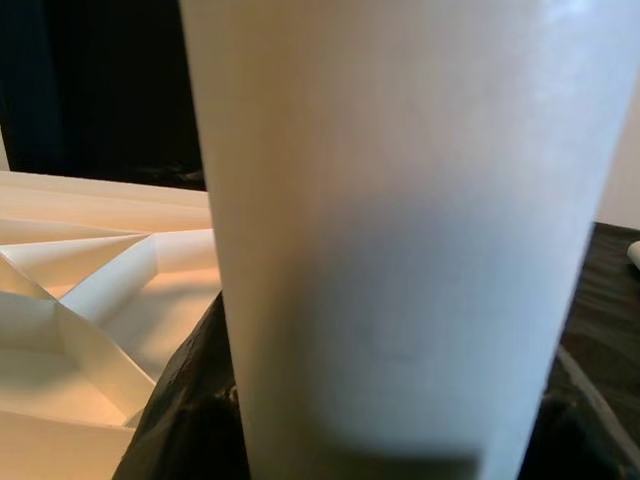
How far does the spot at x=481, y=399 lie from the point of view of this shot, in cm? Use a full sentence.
The spot at x=481, y=399 appears at a camera distance of 5.4 cm.
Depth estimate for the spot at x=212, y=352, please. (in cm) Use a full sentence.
The spot at x=212, y=352 appears at a camera distance of 6.4 cm.
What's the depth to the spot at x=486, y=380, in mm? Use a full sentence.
The spot at x=486, y=380 is at a depth of 54 mm.
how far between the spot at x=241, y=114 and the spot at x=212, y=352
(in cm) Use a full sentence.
In the real scene, the spot at x=241, y=114 and the spot at x=212, y=352 are separated by 3.7 cm, point to point.
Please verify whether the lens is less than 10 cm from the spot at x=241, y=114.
Yes.
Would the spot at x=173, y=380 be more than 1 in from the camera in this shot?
Yes.
